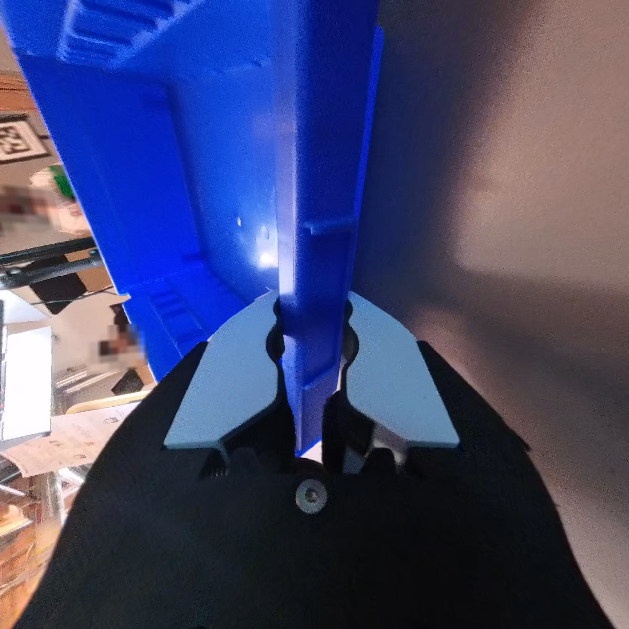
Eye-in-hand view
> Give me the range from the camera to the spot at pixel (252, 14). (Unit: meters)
~0.104m
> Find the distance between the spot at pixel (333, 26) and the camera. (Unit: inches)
~2.6in
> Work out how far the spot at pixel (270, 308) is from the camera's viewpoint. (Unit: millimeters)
~111mm
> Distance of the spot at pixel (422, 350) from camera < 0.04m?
No
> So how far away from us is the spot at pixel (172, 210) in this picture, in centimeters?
~29.9cm
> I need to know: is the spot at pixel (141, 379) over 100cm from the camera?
Yes
